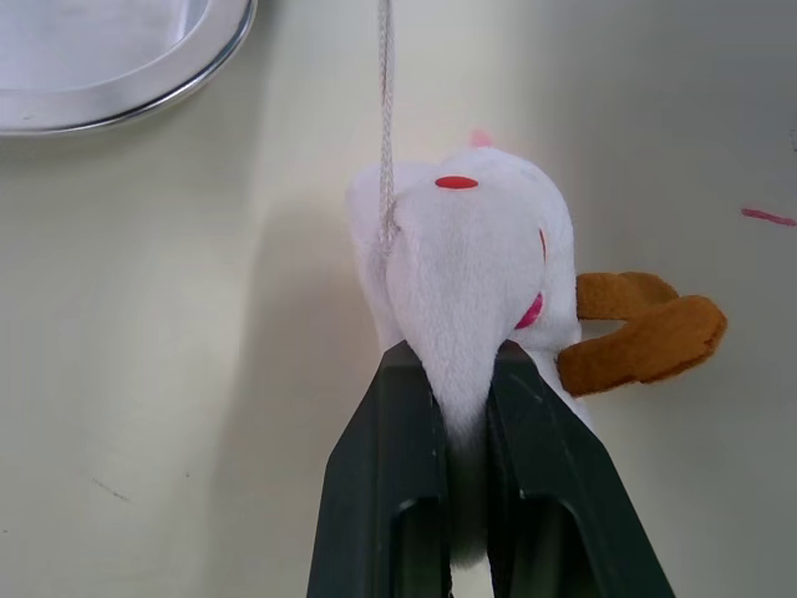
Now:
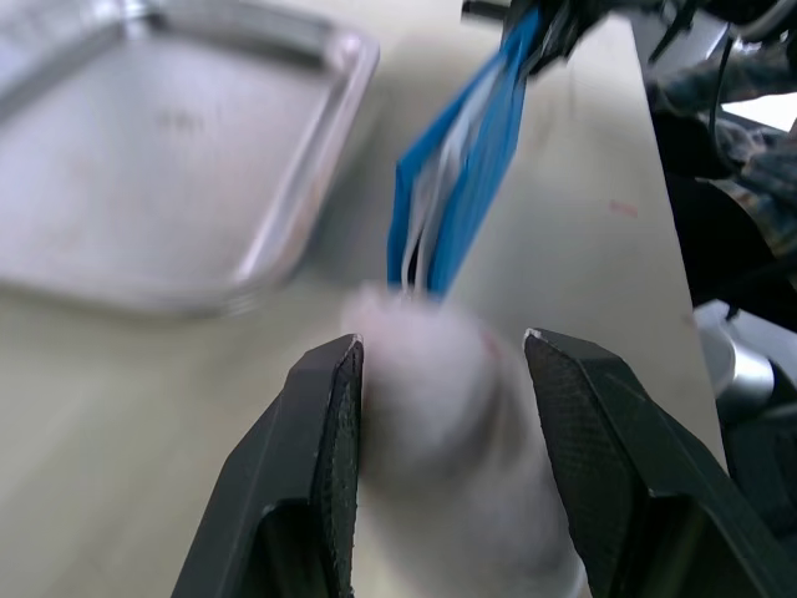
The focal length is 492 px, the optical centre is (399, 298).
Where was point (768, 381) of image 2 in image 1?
out of view
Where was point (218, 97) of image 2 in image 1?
out of view
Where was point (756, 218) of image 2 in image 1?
out of view
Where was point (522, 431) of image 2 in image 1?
moved
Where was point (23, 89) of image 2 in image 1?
out of view
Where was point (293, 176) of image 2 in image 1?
out of view
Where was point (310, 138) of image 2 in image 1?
out of view
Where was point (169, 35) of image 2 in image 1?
out of view
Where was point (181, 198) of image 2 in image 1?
out of view
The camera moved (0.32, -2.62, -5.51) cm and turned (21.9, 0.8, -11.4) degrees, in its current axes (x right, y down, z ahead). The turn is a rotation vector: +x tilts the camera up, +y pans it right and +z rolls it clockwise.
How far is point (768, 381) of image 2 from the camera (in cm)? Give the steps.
Match in image 1: out of view, so can't triangulate
Depth by eye ≈ 39.9 cm
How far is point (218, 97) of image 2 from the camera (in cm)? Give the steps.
Match in image 1: out of view, so can't triangulate
Depth by eye ≈ 31.6 cm
